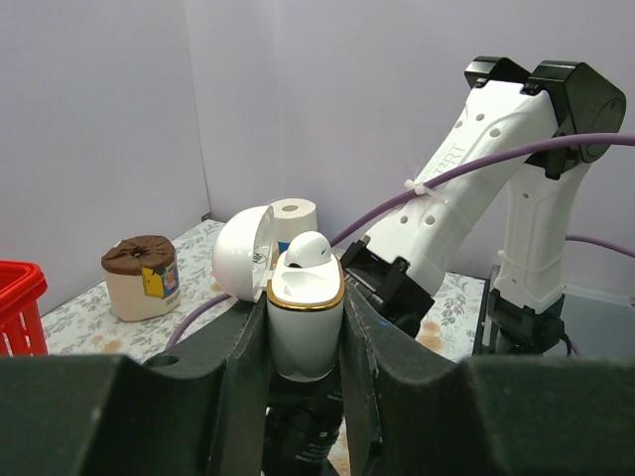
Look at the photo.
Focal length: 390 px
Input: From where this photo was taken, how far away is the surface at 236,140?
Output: 96.8cm
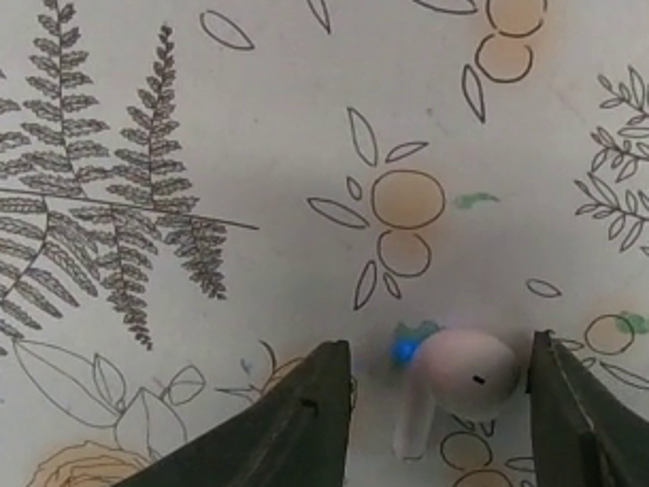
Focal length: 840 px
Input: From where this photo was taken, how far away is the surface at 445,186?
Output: 14.2cm
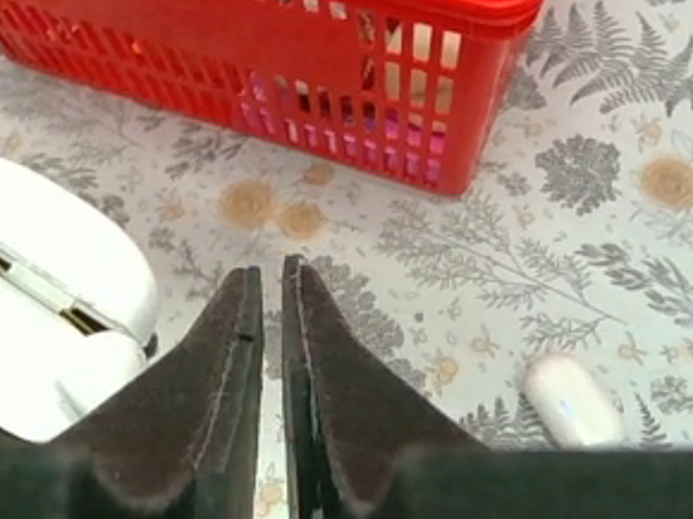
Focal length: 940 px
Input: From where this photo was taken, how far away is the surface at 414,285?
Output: 62.4cm
